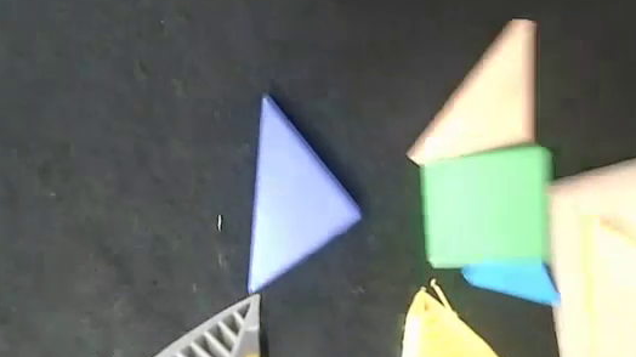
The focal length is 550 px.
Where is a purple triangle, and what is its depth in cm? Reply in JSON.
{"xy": [290, 198], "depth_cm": 17.9}
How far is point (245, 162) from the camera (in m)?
0.174
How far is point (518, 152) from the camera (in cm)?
16.7
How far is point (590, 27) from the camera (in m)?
0.154
